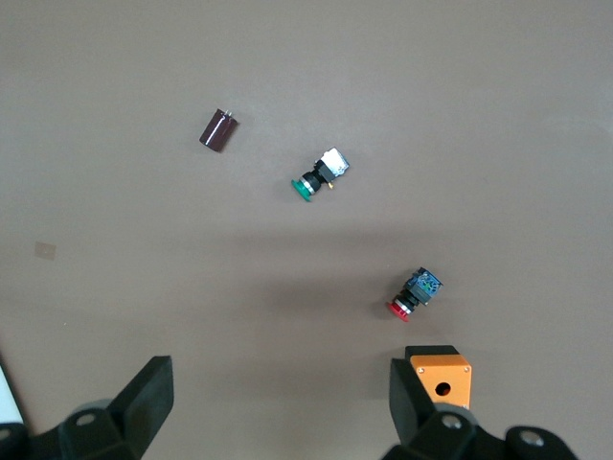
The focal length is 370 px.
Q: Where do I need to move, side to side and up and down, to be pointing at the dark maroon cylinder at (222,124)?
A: left by 102 millimetres, up by 164 millimetres
